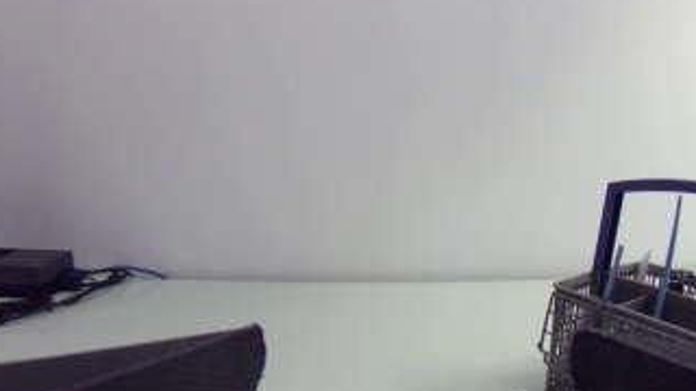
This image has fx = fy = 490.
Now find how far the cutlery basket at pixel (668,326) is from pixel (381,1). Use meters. 0.642 m
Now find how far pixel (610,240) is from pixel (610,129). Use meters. 0.436 m
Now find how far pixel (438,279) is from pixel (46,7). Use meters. 0.898 m
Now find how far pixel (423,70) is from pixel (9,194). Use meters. 0.832 m
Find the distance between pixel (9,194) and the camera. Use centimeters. 83.0 cm
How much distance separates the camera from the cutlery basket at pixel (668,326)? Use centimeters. 28.3 cm
